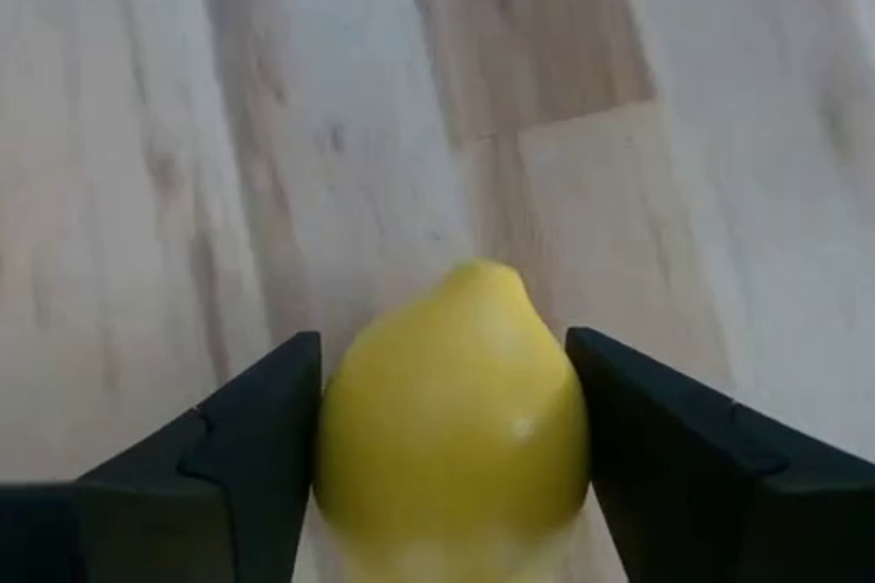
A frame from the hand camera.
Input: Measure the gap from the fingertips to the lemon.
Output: ~1.2 inches
